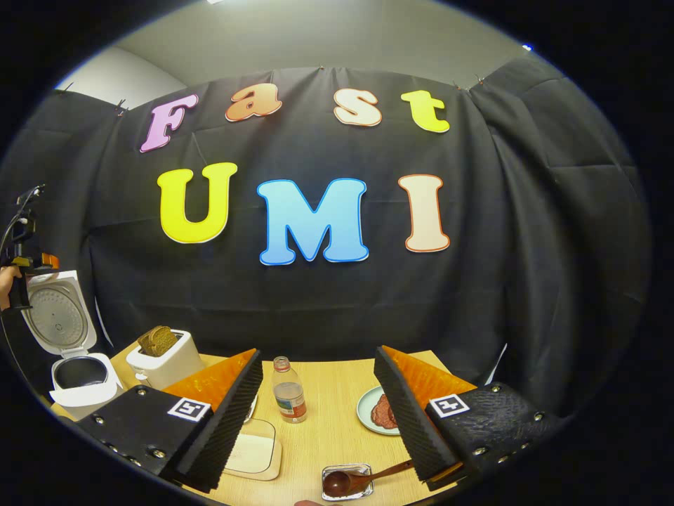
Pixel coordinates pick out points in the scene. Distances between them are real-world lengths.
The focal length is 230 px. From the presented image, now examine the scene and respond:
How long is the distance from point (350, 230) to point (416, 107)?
0.746 m

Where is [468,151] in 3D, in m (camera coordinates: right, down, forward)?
(0.579, -0.492, 0.760)

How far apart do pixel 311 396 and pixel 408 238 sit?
613 millimetres

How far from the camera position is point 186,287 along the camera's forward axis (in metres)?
0.628

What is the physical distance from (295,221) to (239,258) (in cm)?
22.0

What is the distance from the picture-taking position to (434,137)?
0.764 metres

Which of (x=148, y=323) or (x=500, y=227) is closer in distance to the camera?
(x=148, y=323)

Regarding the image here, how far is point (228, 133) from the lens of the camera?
2.142 ft

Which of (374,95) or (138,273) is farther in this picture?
(374,95)

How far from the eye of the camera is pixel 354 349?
710 millimetres

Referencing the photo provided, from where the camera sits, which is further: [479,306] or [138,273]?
[479,306]

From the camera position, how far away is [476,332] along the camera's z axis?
720 mm

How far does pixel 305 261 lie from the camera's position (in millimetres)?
686

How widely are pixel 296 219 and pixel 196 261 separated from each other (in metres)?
0.367

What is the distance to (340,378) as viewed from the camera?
539 mm

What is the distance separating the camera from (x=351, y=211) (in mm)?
707

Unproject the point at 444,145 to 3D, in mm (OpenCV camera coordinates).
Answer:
(459, -501, 765)

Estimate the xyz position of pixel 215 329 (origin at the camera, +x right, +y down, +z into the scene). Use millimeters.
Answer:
(-403, 296, 644)

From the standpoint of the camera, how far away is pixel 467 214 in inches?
29.53

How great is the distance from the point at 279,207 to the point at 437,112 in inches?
34.85

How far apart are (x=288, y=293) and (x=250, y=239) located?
225 mm
